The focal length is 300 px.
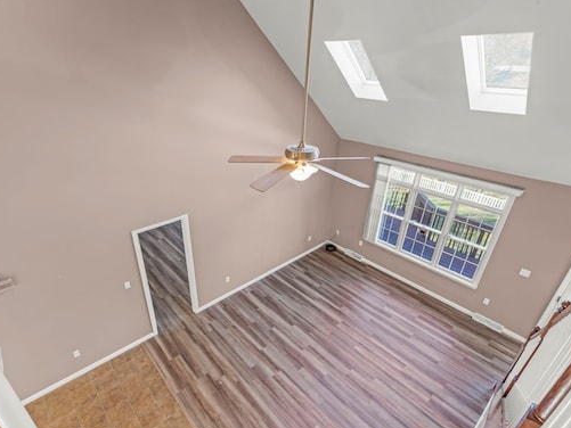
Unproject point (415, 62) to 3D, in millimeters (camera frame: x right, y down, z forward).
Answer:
(1453, -1730, 3622)

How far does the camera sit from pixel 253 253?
588 cm

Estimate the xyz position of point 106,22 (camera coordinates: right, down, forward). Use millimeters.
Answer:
(-1840, -1959, 2950)

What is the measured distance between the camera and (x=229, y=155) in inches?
185

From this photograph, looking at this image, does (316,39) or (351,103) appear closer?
(316,39)

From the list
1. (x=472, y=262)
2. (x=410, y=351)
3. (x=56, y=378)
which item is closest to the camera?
(x=56, y=378)

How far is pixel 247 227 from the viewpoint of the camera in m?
5.52

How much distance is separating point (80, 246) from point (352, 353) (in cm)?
427

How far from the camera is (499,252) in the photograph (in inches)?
213

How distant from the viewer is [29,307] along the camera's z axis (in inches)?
128

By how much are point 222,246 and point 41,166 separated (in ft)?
9.49

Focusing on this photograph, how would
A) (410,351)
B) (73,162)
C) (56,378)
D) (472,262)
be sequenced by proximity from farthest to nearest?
(472,262)
(410,351)
(56,378)
(73,162)

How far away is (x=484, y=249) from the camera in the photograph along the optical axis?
220 inches

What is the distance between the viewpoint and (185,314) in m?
5.23

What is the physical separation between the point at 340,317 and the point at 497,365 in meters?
2.42

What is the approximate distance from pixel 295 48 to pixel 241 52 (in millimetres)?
802

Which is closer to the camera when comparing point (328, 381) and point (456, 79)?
point (456, 79)

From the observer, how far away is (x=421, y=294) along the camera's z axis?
6321 millimetres

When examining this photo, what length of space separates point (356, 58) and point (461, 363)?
4.93 meters

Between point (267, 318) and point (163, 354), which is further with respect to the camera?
point (267, 318)

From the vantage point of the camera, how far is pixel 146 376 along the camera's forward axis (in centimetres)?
416

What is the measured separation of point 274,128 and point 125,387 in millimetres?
4609

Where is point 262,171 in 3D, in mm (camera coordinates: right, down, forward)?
(-433, -748, 5283)
